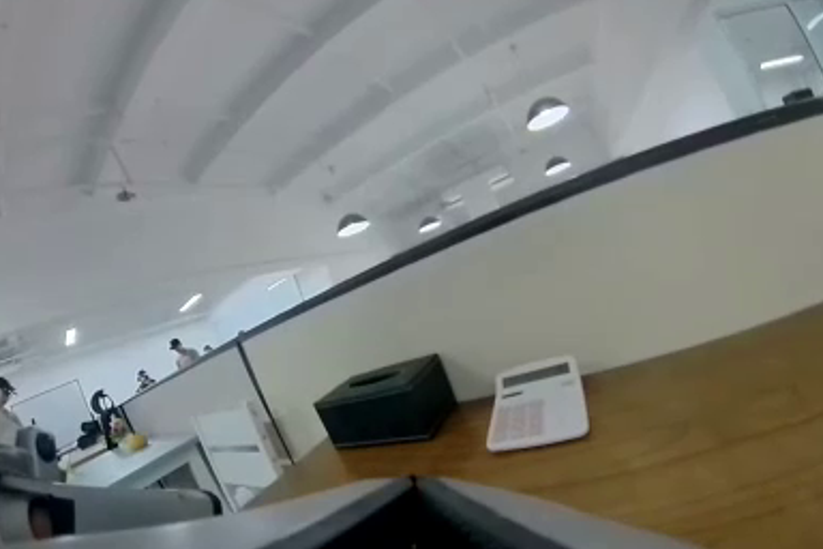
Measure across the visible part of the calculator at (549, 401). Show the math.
True size ≈ 11.4 cm
Endpoints: (494, 409), (584, 397)
Size in the image = √((584 − 494)² + (409 − 397)²) = 91 px
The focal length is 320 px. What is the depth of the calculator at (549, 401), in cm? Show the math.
Depth = focal length × true size ÷ size in the image = 320 × 11.4 ÷ 91 = 40.1 cm
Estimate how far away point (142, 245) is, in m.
3.462
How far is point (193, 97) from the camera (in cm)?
250.0
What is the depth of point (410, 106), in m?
3.727
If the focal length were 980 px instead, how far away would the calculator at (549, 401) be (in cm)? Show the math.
Depth = focal length × true size ÷ size in the image = 980 × 11.4 ÷ 91 = 122.8 cm
